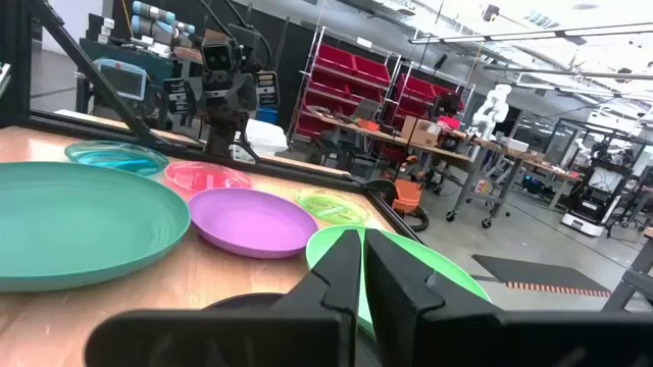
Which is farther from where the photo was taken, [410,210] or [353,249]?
[410,210]

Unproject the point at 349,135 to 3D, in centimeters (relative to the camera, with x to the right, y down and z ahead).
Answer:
(18.9, -41.4, 280.8)

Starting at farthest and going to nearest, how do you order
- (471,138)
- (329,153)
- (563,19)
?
1. (563,19)
2. (471,138)
3. (329,153)

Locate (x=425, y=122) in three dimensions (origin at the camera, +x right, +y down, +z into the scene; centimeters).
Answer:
(81.1, -50.2, 271.3)

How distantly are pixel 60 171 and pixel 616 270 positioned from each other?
13.597ft

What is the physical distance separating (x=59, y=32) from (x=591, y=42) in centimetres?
464.4

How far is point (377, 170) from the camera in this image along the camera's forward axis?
2826 mm

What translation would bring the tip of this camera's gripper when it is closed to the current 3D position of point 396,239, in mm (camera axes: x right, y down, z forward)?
(101, 71, 426)

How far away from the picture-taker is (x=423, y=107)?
11.573 feet

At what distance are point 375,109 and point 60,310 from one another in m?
3.092

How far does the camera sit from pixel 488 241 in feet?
9.492

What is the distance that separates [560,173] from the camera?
3.816 meters

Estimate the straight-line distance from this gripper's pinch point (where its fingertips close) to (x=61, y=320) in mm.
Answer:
296

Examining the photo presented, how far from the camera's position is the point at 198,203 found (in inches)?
18.71

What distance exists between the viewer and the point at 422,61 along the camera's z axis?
14.092 ft

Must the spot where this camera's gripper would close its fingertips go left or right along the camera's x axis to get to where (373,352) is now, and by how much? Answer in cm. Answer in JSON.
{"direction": "right", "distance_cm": 3.4}

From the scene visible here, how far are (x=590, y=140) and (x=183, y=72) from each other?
483.4cm

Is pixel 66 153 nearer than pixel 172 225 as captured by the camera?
No

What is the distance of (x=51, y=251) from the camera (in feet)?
1.067

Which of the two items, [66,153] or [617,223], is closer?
[66,153]

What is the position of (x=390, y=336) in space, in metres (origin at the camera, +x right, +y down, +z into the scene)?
(0.015, 0.036, 0.077)

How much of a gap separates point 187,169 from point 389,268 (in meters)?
0.578

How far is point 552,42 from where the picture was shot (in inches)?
151.60

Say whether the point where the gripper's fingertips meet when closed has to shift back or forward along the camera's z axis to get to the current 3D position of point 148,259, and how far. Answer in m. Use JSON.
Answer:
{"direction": "forward", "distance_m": 0.215}

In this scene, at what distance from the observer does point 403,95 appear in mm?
3450

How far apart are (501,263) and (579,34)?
7.842ft

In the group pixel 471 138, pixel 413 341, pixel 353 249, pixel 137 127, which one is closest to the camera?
pixel 413 341
